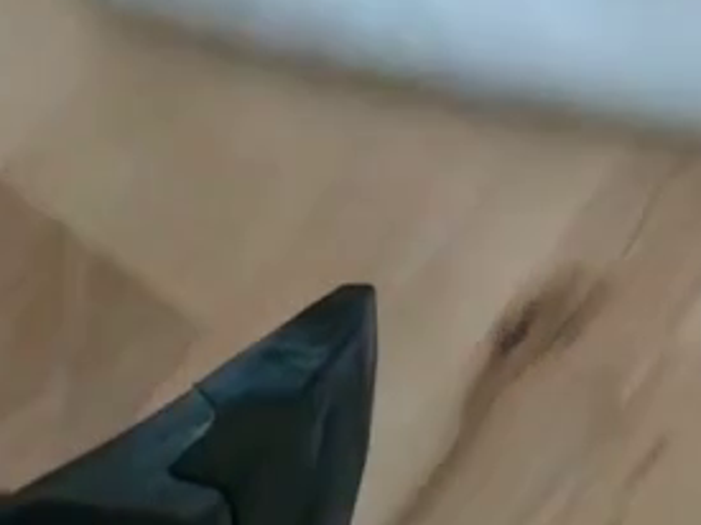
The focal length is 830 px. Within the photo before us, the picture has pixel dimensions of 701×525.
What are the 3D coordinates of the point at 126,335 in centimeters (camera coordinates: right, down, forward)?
(-3.8, 1.2, 15.2)

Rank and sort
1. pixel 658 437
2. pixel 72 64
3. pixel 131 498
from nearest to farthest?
pixel 131 498, pixel 72 64, pixel 658 437

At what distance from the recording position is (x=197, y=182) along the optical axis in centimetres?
15.0

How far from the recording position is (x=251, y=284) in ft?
0.512

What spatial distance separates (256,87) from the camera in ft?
0.490

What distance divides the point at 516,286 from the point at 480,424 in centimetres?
3.0

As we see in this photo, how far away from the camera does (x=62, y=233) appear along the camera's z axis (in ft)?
0.479

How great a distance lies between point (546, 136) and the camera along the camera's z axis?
16.6 centimetres

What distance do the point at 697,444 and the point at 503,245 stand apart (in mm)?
73

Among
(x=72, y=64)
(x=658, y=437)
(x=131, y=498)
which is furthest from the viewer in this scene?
(x=658, y=437)

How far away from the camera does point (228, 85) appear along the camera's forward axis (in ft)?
0.486

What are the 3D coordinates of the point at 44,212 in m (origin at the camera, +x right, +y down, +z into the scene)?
(-0.050, -0.009, 0.145)

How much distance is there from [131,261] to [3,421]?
33 millimetres

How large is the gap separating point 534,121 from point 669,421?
0.079 metres

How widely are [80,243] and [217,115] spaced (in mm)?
32

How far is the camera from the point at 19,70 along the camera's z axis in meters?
0.139

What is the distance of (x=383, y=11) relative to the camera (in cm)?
15.2

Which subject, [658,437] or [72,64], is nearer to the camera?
[72,64]

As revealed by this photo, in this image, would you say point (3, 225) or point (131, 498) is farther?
point (3, 225)

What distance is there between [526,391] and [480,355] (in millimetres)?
14

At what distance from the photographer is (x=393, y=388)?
0.167m

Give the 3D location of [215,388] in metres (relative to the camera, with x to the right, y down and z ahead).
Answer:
(-0.012, 0.011, 0.076)

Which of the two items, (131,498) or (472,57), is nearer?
(131,498)
